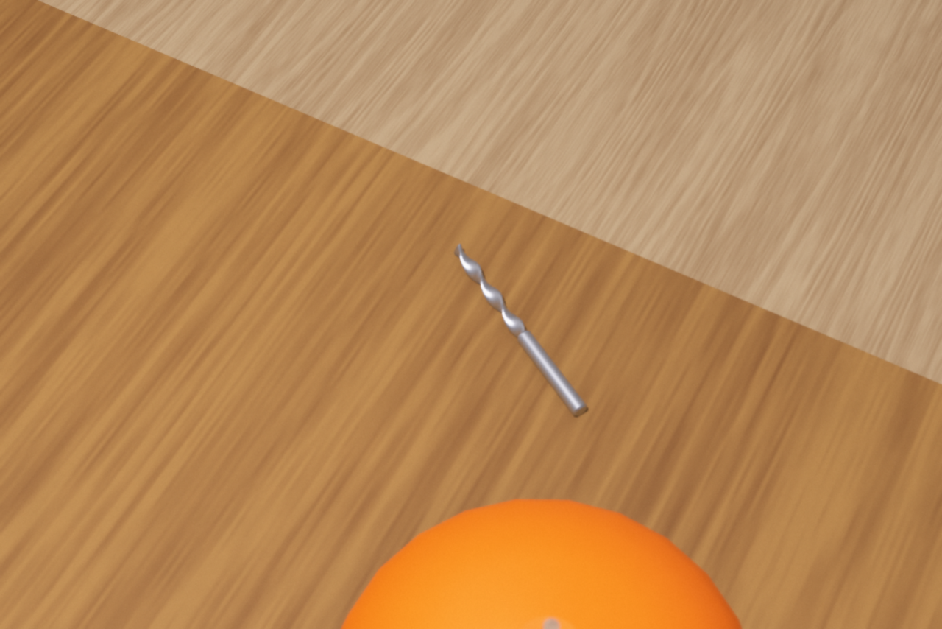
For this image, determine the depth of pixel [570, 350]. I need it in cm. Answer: 32.5 centimetres
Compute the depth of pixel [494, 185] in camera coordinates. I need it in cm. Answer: 35.3 centimetres
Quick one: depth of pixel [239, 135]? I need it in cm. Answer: 36.2 centimetres
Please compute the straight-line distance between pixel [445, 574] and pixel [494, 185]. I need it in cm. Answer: 14.7 centimetres
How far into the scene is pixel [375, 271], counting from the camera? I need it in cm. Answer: 33.8 centimetres
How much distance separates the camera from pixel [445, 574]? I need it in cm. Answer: 22.6 centimetres
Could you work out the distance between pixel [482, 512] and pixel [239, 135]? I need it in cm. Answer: 15.8 centimetres
